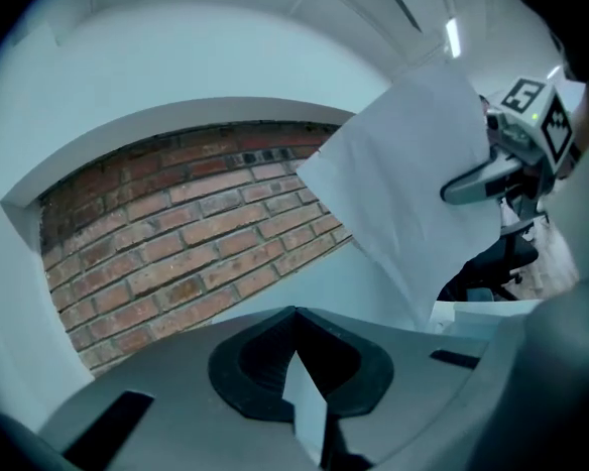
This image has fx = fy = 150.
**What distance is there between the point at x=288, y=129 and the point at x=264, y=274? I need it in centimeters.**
54.5 cm

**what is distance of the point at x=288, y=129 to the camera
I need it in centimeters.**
52.9 cm

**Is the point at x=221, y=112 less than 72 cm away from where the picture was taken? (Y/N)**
Y

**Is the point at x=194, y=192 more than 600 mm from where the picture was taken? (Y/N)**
N

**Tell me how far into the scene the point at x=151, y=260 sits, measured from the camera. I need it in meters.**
0.275 m

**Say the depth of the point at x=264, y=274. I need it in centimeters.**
40.3 cm

